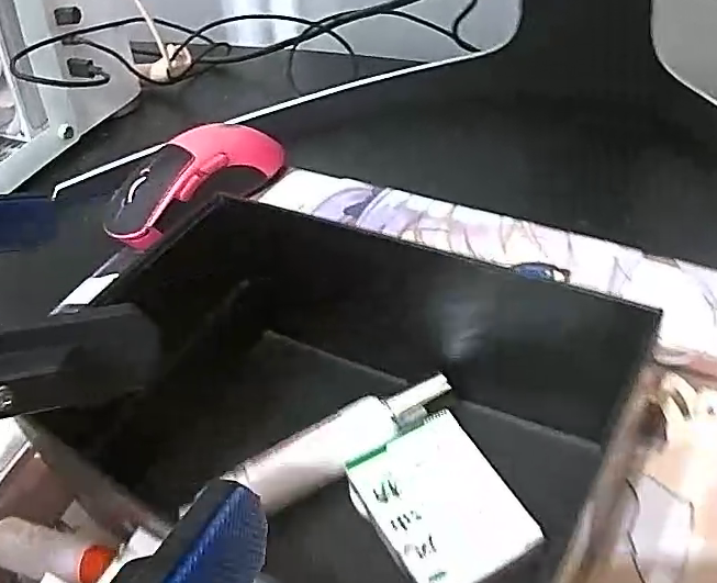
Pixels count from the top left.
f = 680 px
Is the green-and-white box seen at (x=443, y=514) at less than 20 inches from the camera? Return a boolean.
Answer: true
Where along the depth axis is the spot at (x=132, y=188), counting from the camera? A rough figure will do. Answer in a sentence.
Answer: That's 14 inches.
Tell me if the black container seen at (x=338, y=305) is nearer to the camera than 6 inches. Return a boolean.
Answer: false
